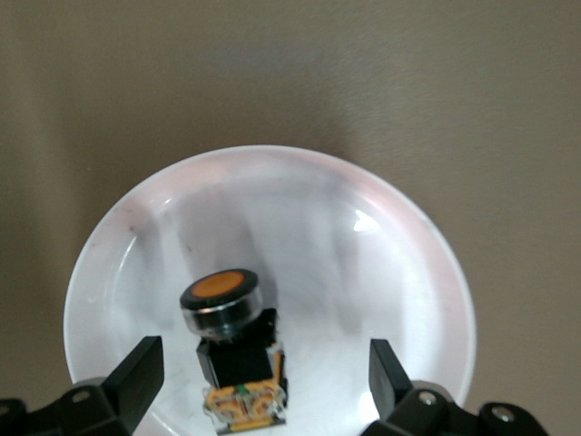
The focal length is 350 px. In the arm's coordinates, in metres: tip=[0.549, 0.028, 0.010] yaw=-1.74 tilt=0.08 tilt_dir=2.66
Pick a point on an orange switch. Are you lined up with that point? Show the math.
Orange switch: pixel (231, 350)
Spot straight below the gripper: (269, 347)
Offset right in the image ~ -0.015 m
Offset up in the image ~ 0.009 m
Image right, in the arm's axes = (cos(yaw), sin(yaw)) = (cos(-1.74), sin(-1.74)) = (-0.168, -0.986)
Image up, in the arm's axes = (-sin(yaw), cos(yaw)) = (0.986, -0.168)
Move = offset right * image right + offset up * image up = -0.015 * (-0.168, -0.986) + 0.009 * (0.986, -0.168) = (0.011, 0.013) m
Goal = tip + move = (0.549, 0.028) + (0.011, 0.013) = (0.560, 0.041) m
Length of the move = sqrt(0.011**2 + 0.013**2) = 0.017 m
Lined up (within 0.02 m)? 0.017 < 0.02, so yes
